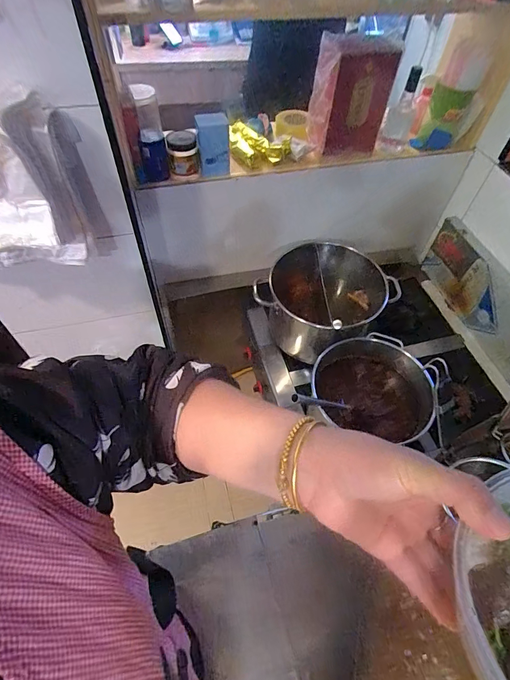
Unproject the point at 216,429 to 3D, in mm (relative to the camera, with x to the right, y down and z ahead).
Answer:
(-31, 73, 306)

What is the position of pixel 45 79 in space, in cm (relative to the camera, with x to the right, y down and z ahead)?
(-33.9, -42.2, 60.8)

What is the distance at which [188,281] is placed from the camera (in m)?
1.26

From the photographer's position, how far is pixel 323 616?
20.71 inches

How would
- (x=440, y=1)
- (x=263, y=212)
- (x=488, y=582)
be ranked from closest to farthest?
(x=488, y=582), (x=440, y=1), (x=263, y=212)

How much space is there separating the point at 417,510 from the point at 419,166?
3.754 feet

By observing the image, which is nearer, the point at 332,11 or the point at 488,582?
the point at 488,582

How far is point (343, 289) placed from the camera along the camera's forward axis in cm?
122.7

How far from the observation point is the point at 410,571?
0.828ft

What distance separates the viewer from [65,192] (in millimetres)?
707

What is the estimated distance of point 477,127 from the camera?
1045 millimetres

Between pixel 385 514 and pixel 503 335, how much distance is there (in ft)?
3.84

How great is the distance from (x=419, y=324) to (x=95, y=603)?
4.277 feet

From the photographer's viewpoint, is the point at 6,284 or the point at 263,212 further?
the point at 263,212

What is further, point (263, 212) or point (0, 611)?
point (263, 212)

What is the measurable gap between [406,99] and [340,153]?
0.20 meters

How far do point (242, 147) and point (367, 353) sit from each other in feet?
2.20

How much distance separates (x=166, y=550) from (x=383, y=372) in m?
0.72

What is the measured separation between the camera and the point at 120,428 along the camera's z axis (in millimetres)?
308

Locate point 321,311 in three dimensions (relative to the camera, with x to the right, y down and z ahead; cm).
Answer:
(22.4, -9.6, 126.4)

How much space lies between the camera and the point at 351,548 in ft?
1.85

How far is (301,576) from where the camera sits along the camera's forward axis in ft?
1.83

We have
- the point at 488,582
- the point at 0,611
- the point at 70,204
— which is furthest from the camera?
the point at 70,204
